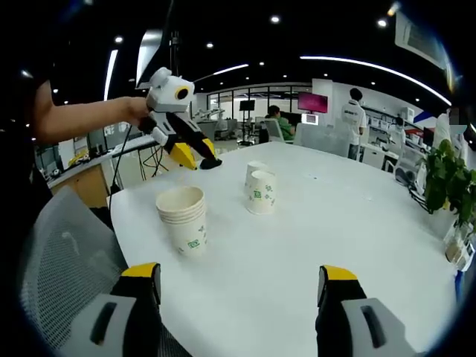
will need to grip the paper cup at <262, 191>, how wide is it
I need it in centimetres. 6.4 centimeters
Where along the depth axis is the paper cup at <262, 191>, counting from the camera? I need it in centimetres. 33.1 centimeters
Estimate the actual length of the paper cup at <262, 191>. I need it in centimetres. 9.6 centimeters
